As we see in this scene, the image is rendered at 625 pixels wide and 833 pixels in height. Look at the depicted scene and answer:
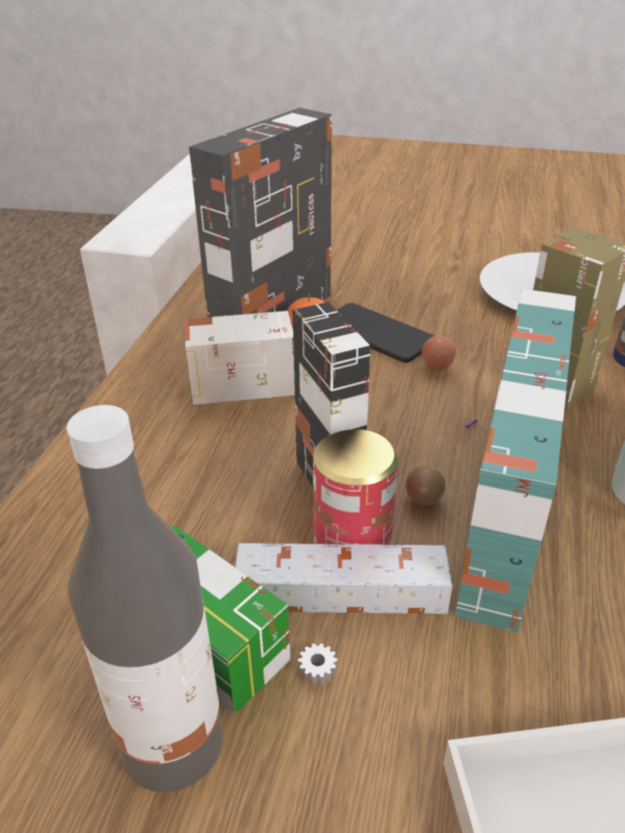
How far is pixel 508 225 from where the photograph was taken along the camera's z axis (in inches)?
51.22

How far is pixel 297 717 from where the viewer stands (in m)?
0.567

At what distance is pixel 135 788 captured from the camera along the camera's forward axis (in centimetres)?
52.5

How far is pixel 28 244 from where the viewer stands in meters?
3.471

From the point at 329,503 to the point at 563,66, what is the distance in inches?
117.27

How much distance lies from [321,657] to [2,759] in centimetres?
24.8

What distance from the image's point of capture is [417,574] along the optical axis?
0.628 metres

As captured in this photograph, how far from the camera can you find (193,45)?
3199mm

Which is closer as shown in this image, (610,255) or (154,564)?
(154,564)

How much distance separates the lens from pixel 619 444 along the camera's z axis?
0.822 meters

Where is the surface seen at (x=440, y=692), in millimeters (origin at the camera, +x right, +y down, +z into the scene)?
(101, 217, 583)

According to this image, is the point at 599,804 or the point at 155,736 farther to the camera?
the point at 599,804

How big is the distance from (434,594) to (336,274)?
65.2 centimetres

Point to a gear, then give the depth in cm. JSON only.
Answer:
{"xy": [317, 671], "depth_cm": 58.5}

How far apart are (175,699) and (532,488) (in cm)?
28.2

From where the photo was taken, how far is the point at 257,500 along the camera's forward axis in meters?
0.756

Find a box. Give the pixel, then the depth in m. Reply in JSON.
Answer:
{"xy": [351, 576], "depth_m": 0.628}

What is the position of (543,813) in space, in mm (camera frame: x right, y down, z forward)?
(158, 271, 506)

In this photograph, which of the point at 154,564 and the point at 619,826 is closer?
the point at 154,564
